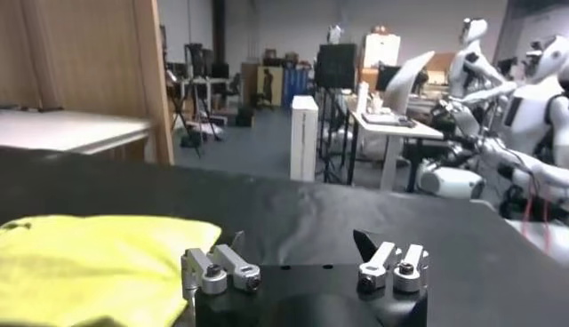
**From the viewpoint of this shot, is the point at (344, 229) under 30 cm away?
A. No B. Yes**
A.

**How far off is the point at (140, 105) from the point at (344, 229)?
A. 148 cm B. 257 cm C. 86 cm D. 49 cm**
A.

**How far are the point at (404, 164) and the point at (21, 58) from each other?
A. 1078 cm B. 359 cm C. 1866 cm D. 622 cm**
B.

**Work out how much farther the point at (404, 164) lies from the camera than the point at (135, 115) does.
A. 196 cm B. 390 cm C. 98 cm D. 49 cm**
A.

